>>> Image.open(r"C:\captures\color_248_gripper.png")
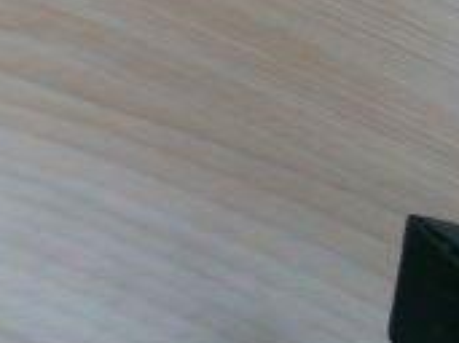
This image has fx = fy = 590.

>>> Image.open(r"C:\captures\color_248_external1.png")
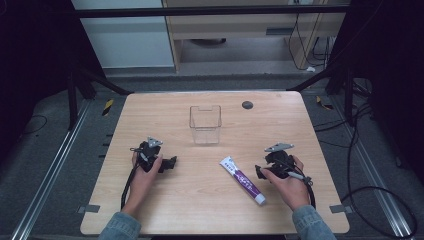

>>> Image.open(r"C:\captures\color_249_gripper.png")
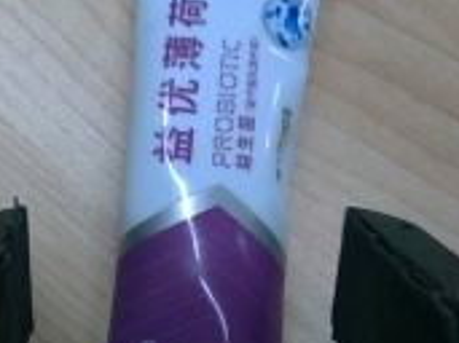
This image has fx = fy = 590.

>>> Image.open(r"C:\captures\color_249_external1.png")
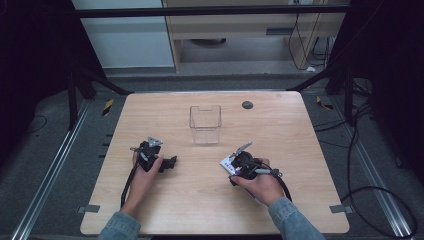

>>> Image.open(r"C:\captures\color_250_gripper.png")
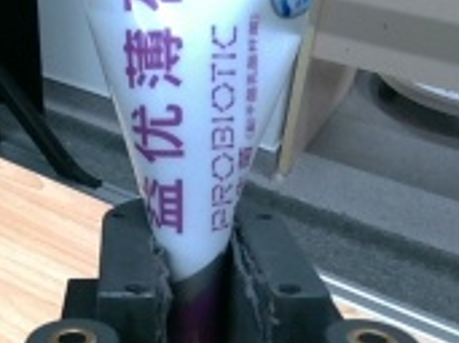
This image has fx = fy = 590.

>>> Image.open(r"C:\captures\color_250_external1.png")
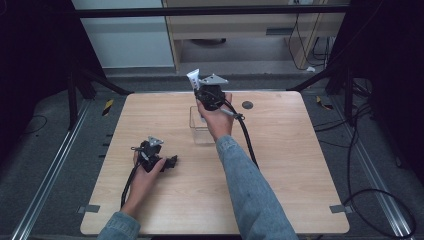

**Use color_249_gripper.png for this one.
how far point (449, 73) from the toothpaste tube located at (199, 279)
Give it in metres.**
Looks like 0.083 m.

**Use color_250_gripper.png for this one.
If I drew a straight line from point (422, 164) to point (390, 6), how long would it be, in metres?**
My estimate is 0.506 m.

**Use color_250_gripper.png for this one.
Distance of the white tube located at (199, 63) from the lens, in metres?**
I'd estimate 0.075 m.

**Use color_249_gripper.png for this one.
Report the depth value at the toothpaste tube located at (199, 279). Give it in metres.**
I'd say 0.111 m.

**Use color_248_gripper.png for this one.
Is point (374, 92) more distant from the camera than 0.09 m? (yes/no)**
yes

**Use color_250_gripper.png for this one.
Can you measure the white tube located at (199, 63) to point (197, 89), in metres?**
About 0.003 m.

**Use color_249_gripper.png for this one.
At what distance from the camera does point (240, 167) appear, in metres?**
It's 0.119 m away.

